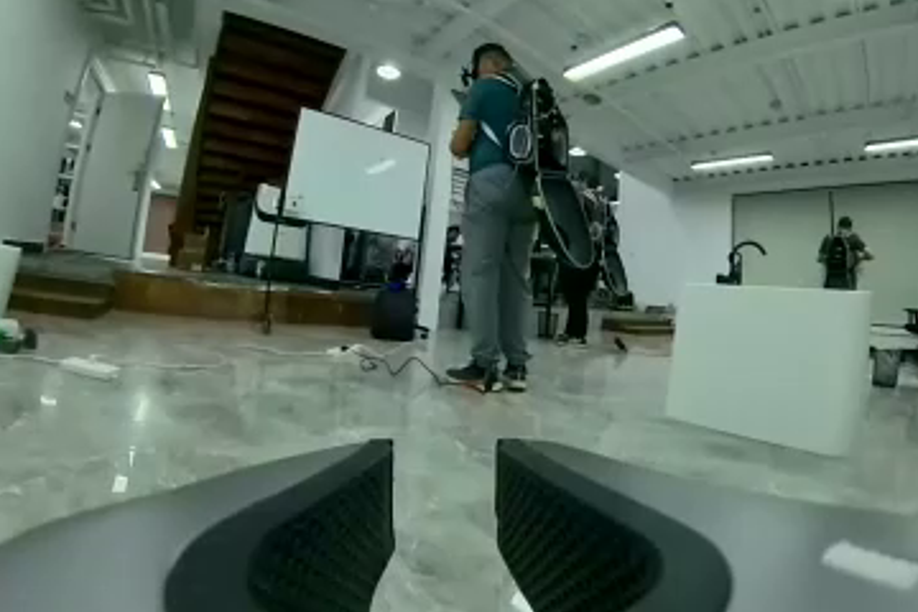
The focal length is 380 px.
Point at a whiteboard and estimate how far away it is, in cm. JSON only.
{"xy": [353, 174], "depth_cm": 290.1}
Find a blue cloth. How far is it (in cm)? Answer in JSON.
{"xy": [488, 103], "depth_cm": 165.7}
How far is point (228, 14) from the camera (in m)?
2.826
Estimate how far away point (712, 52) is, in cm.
287.2
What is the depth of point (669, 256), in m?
5.613
